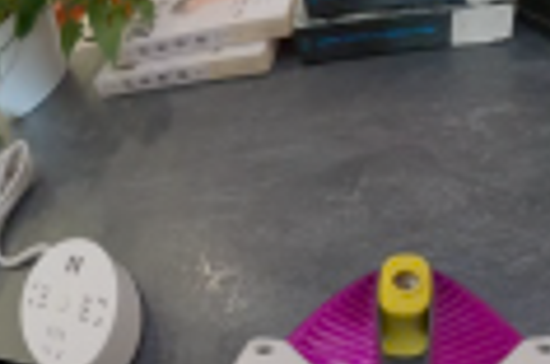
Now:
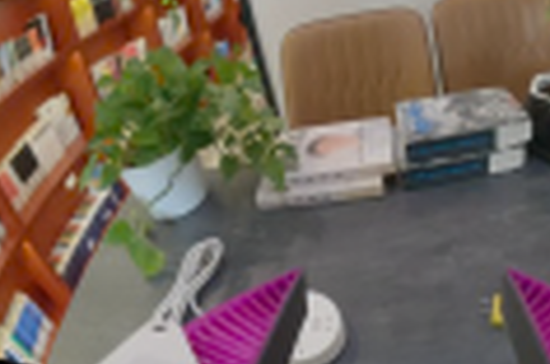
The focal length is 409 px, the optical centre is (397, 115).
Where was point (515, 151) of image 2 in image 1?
[497, 9]
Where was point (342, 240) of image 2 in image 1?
[184, 147]
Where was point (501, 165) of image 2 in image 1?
[471, 33]
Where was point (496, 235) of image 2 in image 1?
[455, 155]
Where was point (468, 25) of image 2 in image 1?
out of view
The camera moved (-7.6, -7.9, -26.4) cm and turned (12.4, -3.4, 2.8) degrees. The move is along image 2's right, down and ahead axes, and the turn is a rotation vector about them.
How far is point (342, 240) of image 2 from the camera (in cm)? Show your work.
Same point in image 1: (184, 147)
Lens distortion: too large to triangulate
Depth ≈ 56.5 cm
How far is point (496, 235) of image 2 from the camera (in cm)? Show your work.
Same point in image 1: (455, 155)
Lens distortion: too large to triangulate
Depth ≈ 53.1 cm
